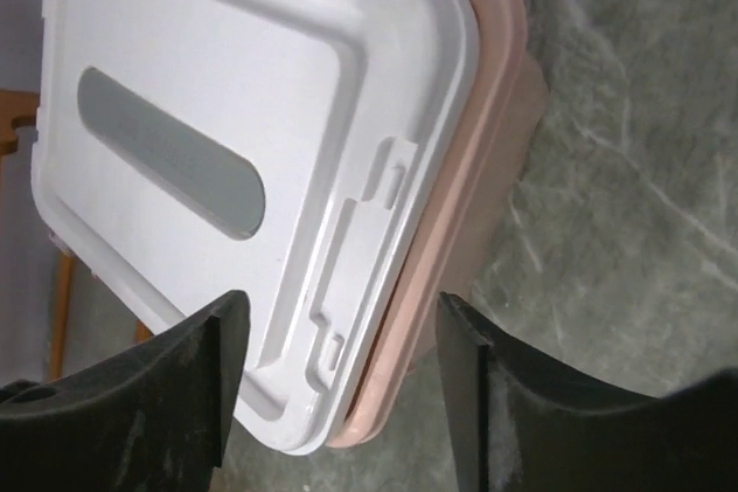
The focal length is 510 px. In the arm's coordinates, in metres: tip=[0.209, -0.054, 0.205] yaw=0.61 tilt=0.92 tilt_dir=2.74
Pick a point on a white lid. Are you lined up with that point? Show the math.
White lid: at (258, 84)
Going straight down, the gripper lands at: (432, 275)
Gap right in the image ≈ -0.077 m
Gap up in the image ≈ 0.077 m
Image right, in the arm's axes = (cos(yaw), sin(yaw)) = (cos(0.61), sin(0.61)) = (0.820, 0.573)
Image up, in the arm's axes = (-sin(yaw), cos(yaw)) = (-0.573, 0.820)
Move = gap right * image right + gap up * image up = -0.077 * (0.820, 0.573) + 0.077 * (-0.573, 0.820) = (-0.107, 0.019) m
Goal = tip + move = (0.209, -0.054) + (-0.107, 0.019) = (0.102, -0.035) m
Distance to move = sqrt((-0.107)^2 + 0.019^2) = 0.109 m
Lined up (within 0.02 m)? 0.109 >= 0.02, so no
